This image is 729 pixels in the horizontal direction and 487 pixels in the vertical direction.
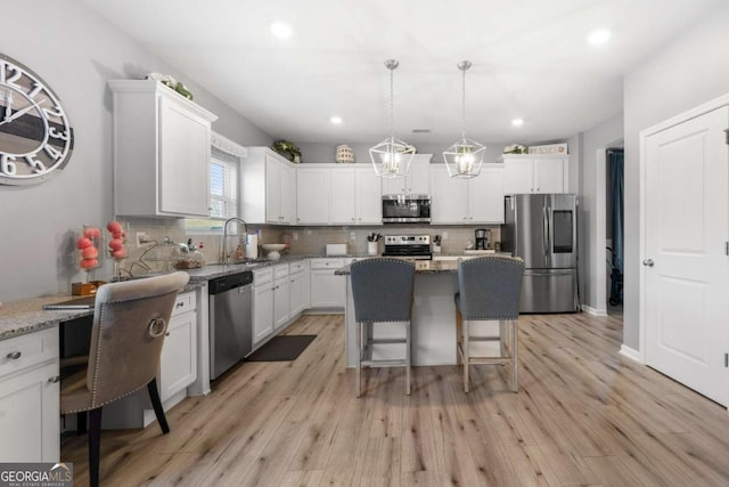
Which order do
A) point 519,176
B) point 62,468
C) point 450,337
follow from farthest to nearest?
point 519,176 > point 450,337 > point 62,468

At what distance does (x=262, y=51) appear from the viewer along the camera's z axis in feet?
9.32

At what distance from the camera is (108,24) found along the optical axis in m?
2.43

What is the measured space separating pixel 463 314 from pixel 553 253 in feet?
10.3

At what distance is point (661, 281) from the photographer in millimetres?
2818

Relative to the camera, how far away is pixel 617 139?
4371 millimetres

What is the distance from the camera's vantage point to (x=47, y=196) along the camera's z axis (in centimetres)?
200

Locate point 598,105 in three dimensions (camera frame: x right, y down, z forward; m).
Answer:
(2.85, -1.68, 4.02)

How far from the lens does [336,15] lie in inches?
93.5

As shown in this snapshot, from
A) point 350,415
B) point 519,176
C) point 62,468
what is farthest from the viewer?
point 519,176

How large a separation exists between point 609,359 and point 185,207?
13.4ft

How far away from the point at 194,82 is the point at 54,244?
216 centimetres

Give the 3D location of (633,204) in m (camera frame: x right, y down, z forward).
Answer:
(2.55, -0.37, 3.13)

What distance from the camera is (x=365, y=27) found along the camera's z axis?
2.51 m

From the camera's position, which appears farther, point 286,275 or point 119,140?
point 286,275

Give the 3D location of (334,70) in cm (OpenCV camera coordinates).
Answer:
(-29, -166, 316)

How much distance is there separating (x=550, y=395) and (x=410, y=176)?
374 centimetres

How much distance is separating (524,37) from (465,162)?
1.05 meters

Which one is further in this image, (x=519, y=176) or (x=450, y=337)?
(x=519, y=176)

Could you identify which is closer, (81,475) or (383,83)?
(81,475)

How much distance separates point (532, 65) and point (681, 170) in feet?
4.93

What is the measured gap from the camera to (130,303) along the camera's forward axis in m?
1.56

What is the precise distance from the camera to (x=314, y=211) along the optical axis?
545 cm
